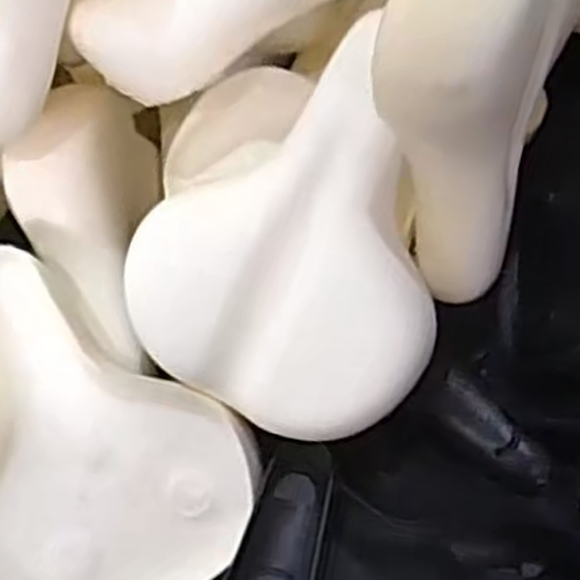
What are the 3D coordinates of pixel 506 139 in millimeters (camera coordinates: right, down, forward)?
(123, -85, 516)

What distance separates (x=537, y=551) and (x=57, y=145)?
433 millimetres

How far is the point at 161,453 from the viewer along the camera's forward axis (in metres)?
0.597

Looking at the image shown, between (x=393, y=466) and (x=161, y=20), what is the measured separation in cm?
32.0

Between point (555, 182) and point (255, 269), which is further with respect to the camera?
point (555, 182)

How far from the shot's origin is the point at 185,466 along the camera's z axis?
59.6cm

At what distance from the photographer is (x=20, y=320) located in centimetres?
60.6

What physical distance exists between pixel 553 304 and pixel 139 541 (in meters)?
0.313

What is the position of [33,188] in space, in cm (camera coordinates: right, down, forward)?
(-18.3, -7.2, 65.9)

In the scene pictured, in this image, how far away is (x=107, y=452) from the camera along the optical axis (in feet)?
1.958

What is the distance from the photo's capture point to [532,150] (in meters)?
0.628

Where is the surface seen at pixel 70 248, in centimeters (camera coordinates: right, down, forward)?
(-15.8, -2.9, 66.7)

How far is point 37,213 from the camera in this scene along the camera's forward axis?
0.661m

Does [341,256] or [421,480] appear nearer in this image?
[341,256]

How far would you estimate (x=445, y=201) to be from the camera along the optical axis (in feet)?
1.777

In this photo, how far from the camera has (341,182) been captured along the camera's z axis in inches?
20.57

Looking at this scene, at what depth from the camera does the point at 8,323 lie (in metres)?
0.611

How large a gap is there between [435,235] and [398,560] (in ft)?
0.718

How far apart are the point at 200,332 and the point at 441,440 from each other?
0.574 feet

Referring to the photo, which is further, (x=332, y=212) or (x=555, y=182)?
(x=555, y=182)

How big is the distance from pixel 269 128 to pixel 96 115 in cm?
13.9
